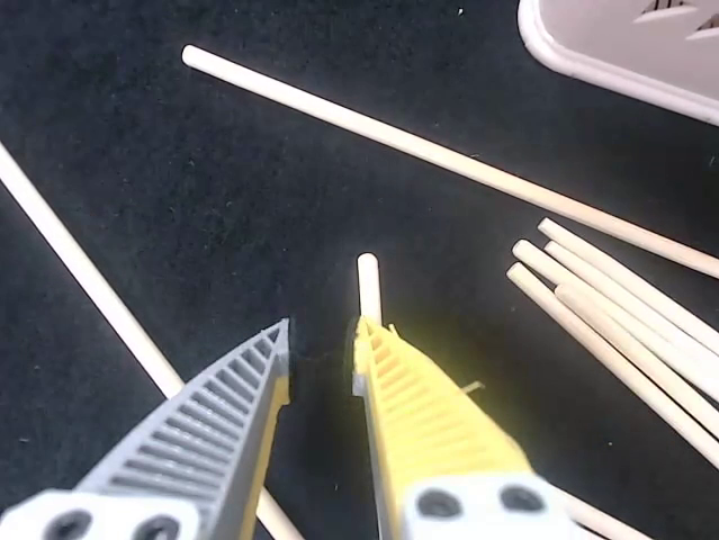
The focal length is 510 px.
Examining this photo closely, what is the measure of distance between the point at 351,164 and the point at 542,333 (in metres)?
0.076

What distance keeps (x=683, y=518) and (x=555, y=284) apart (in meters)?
0.075

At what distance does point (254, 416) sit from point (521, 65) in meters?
0.138

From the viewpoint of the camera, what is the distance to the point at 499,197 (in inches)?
6.28

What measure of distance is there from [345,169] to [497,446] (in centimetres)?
9.5

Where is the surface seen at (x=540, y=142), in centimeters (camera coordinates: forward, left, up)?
(16.4, -5.7, 4.0)

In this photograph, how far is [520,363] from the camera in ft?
0.498

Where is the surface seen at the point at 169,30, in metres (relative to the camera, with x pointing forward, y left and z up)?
(0.157, 0.059, 0.074)

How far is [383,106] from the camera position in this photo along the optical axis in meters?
0.161

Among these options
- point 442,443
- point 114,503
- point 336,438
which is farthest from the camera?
point 336,438

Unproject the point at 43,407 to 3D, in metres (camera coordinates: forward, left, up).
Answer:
(0.138, 0.086, -0.037)

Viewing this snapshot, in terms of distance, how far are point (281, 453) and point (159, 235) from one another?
0.234 feet

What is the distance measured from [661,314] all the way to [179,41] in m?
0.168

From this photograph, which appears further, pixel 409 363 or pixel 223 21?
pixel 223 21

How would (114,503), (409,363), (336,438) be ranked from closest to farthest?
(114,503) → (409,363) → (336,438)

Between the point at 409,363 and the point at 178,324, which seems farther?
the point at 178,324

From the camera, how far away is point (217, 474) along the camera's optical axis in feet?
0.263

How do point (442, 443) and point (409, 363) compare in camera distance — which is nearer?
point (442, 443)

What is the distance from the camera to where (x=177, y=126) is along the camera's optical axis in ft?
0.502

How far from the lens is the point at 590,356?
0.154 m

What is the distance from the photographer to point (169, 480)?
7.8cm

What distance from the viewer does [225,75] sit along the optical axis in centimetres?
15.6

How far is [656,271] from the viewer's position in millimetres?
160
